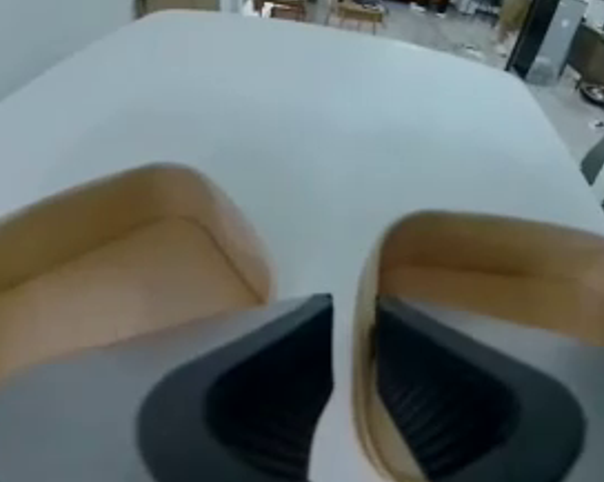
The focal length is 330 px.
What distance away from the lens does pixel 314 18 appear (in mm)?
2822

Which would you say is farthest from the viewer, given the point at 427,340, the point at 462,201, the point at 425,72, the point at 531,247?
the point at 425,72

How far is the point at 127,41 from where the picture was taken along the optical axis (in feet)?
1.260

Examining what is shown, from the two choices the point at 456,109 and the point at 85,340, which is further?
the point at 456,109

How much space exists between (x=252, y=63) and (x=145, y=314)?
0.305 meters

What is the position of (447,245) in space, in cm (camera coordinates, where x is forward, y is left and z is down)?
(16.6, -7.5, 0.5)

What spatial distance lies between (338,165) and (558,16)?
3.803m

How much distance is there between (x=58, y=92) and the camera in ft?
1.000

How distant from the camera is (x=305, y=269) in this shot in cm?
21.2

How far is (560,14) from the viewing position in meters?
2.170

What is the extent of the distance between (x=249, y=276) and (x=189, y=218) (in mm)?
58

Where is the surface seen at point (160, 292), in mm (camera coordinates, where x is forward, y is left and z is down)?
(194, 79, 31)

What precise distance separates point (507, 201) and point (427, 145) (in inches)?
3.53

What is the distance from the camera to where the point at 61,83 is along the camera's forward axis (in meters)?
0.315

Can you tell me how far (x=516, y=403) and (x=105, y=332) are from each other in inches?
7.66

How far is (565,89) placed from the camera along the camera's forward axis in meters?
2.753

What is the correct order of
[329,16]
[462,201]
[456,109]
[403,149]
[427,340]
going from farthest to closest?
[329,16] → [456,109] → [403,149] → [462,201] → [427,340]

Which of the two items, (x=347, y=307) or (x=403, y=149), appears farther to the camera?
(x=403, y=149)

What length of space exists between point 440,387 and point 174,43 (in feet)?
1.536

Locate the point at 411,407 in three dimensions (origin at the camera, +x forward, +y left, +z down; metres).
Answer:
(0.097, -0.030, 0.051)

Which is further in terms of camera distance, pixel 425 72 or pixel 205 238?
pixel 425 72

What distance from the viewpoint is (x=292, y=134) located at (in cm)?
28.7

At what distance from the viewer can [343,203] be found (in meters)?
0.244
